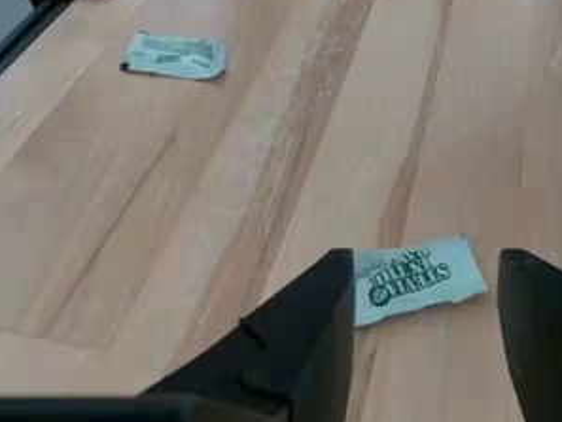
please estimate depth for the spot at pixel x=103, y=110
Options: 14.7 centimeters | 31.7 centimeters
31.7 centimeters
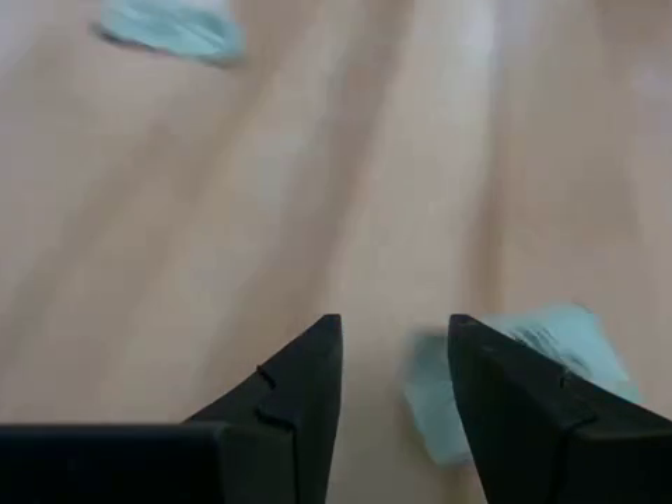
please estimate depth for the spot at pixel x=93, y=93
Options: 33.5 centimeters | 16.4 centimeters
16.4 centimeters
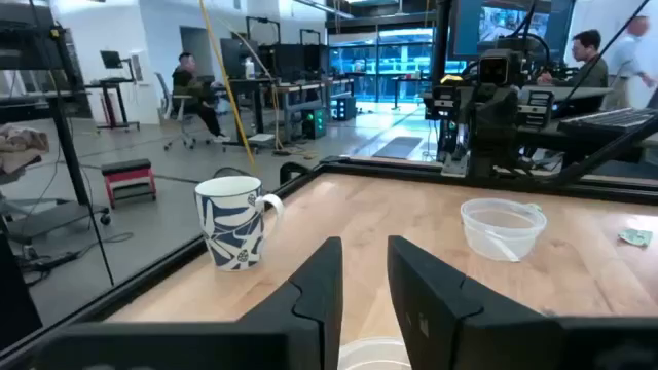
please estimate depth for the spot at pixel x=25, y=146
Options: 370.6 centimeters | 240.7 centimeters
240.7 centimeters
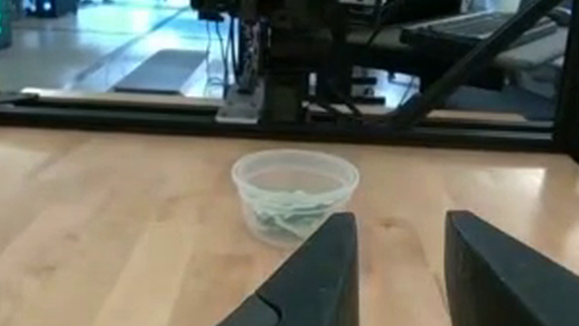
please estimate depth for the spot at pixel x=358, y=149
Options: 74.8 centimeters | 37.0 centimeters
74.8 centimeters
